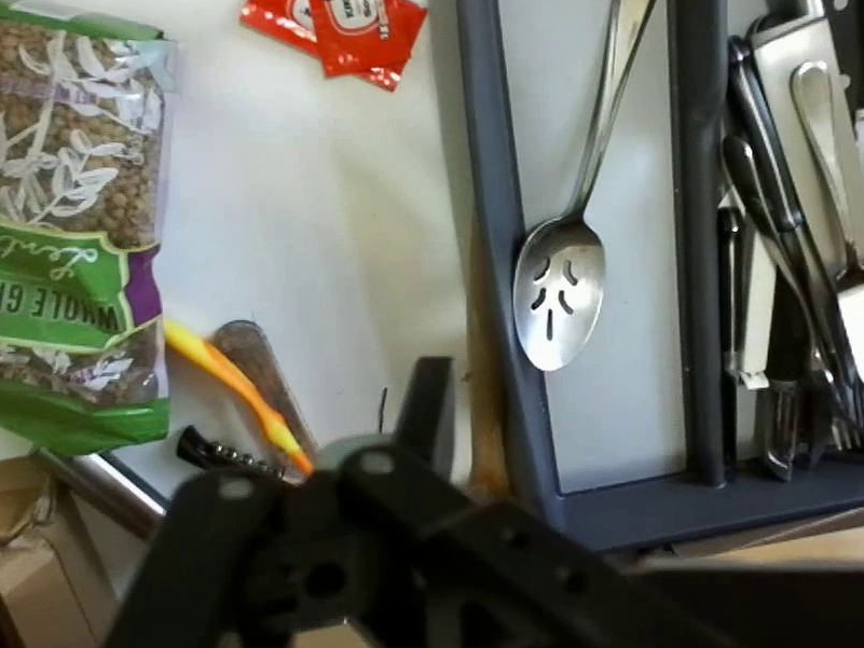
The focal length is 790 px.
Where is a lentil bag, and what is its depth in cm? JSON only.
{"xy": [51, 225], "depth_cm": 34.4}
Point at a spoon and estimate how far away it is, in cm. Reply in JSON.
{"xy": [560, 290], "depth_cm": 41.8}
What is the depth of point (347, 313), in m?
0.438
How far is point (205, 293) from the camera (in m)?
0.425
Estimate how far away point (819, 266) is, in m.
0.423
